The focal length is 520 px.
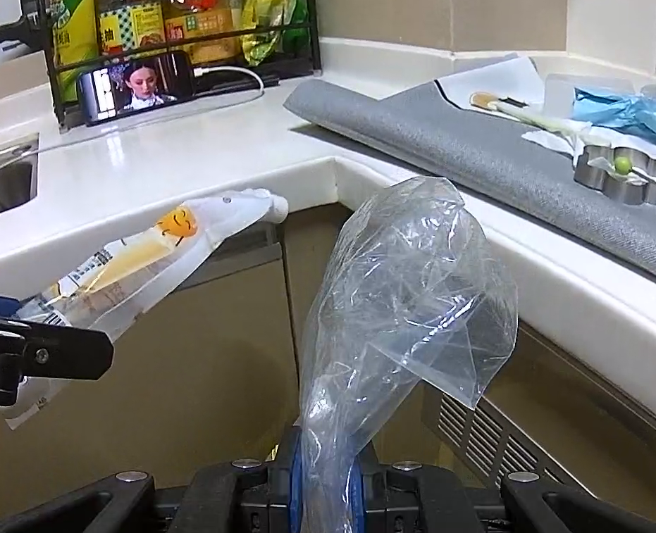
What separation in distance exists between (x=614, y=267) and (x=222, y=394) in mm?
348

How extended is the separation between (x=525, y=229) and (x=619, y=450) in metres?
0.136

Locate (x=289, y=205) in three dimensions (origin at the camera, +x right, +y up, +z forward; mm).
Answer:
(-30, 48, 413)

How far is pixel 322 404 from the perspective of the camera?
11.4cm

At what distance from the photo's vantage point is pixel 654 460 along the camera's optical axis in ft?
0.741

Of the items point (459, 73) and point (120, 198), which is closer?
point (120, 198)

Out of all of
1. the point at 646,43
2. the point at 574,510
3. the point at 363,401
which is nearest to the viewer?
the point at 574,510

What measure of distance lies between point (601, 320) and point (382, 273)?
0.466 feet

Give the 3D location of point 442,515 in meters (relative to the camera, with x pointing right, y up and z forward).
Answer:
(0.018, -0.038, 0.074)

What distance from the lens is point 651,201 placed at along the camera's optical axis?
12.16 inches

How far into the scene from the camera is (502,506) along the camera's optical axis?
0.267 ft

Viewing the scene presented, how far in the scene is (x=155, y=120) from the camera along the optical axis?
633mm

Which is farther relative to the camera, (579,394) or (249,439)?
(249,439)

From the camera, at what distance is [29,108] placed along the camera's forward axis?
0.773 metres

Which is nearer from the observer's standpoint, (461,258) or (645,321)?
(461,258)

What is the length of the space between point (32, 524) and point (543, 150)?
0.428 metres

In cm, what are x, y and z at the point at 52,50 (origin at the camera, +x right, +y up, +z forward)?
(-37.6, 30.6, 61.6)

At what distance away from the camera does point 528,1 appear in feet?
1.945

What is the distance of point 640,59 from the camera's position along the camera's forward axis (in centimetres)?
56.1

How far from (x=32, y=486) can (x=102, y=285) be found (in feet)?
1.037

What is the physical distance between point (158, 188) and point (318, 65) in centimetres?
50.0

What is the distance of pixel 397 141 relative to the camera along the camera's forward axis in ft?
1.214

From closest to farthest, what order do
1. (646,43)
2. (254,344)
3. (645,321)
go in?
(645,321) → (254,344) → (646,43)
